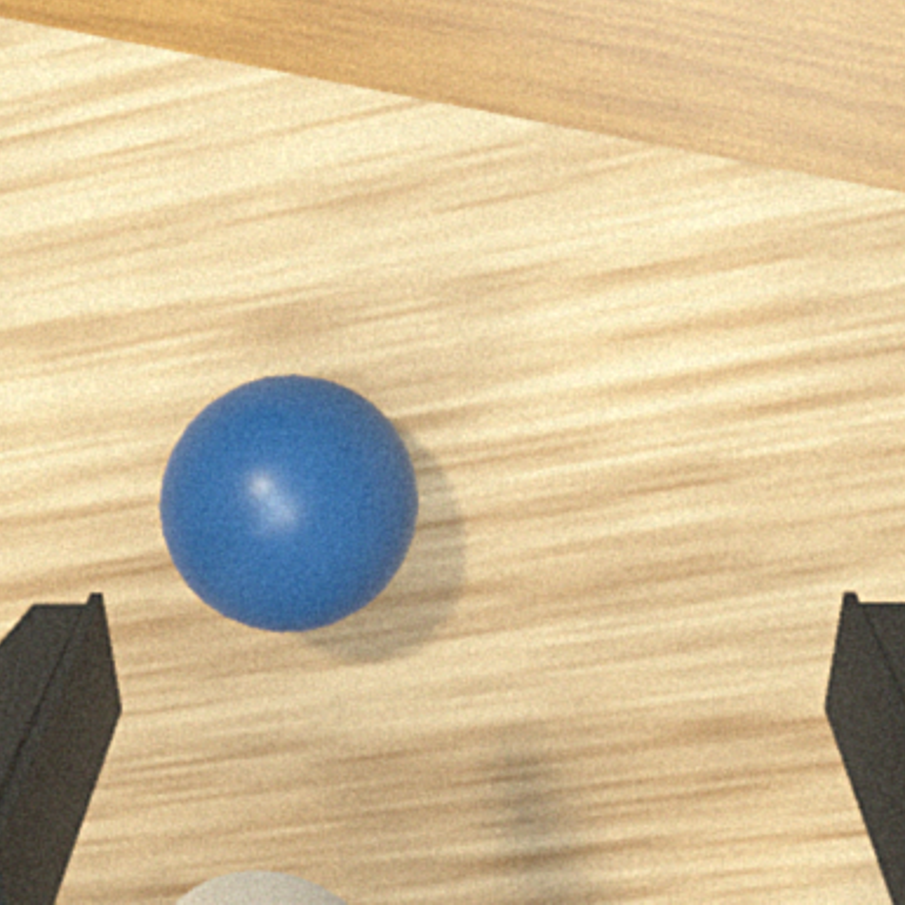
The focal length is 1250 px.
### Pixel (99, 146): offset from the fingertips, in the hand frame?
Looks like 6.8 centimeters to the left, 0.5 centimeters up and 13.0 centimeters forward.

### gripper to the ball: go left or go right?
Left, as far as I can tell.

### What's the approach distance from the fingertips to the ball?
The ball is 6.9 centimeters ahead.

